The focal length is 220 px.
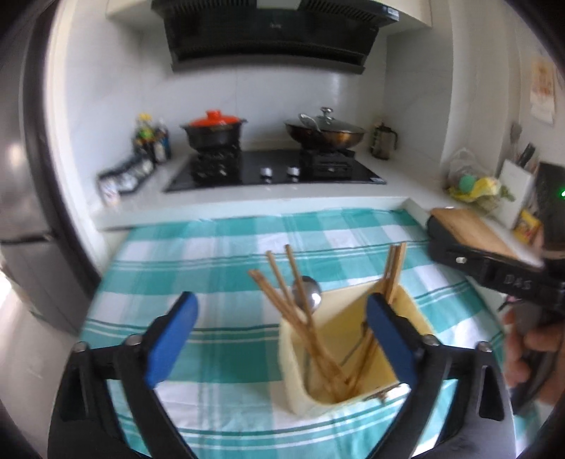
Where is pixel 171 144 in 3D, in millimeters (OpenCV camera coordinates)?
(-543, -442, 920)

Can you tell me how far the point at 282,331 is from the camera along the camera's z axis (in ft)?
0.659

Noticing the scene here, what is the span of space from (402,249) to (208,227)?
0.451 m

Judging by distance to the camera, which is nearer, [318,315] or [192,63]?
[318,315]

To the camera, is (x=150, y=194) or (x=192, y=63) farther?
(x=192, y=63)

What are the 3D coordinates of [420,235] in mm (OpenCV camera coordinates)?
(407, 5, 542)

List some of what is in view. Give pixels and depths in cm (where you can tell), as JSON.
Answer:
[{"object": "gas hob", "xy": [275, 169]}, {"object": "glass lid", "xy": [339, 125]}, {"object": "teal checked cloth", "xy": [219, 254], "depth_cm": 46.3}, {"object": "metal spoon", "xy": [308, 293], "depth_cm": 23.4}, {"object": "cream utensil holder", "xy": [300, 374]}, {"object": "red-lidded pot", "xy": [213, 132], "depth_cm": 64.7}]

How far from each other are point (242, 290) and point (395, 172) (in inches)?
31.01

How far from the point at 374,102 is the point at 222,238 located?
104.6cm

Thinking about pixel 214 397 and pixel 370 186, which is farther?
pixel 370 186

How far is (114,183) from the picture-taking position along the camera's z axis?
1.734 ft

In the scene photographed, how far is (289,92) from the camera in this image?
88.2cm

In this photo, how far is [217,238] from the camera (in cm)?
51.2

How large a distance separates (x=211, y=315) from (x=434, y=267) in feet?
1.647

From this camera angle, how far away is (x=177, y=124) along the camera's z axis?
876mm

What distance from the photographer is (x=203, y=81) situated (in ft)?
2.583

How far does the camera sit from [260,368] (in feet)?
0.880

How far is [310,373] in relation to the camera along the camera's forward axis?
0.828ft
